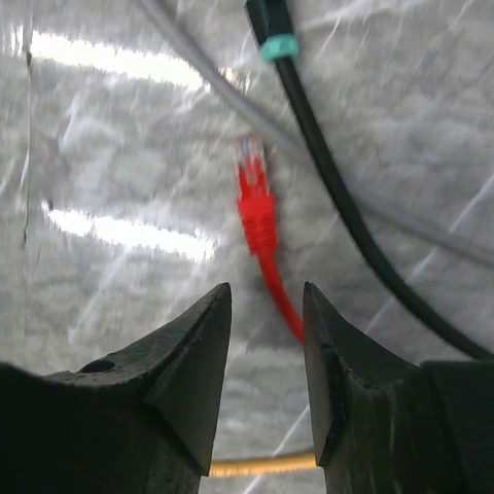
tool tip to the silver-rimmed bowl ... Not in frame
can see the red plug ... 1
